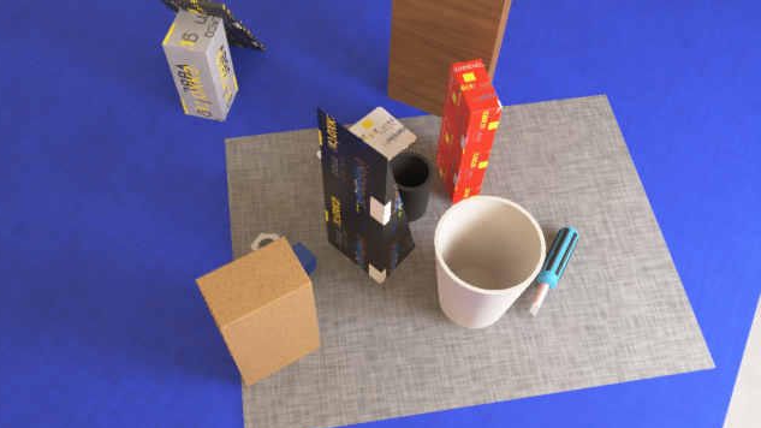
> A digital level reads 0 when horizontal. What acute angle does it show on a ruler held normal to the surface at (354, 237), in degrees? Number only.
0
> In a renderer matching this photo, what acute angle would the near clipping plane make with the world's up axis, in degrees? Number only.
60
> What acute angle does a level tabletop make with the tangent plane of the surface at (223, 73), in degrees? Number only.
90
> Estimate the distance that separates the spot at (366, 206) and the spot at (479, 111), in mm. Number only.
115
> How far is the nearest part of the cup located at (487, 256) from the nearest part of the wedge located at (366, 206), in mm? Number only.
29
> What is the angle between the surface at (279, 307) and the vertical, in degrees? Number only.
0
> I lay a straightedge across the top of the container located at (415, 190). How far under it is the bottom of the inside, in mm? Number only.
48
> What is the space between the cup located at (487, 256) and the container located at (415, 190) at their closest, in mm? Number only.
51
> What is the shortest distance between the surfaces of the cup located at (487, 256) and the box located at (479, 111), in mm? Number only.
52
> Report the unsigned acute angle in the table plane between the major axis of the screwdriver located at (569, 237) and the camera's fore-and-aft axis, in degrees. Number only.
26
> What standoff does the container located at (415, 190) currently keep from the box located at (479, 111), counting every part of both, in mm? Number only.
20
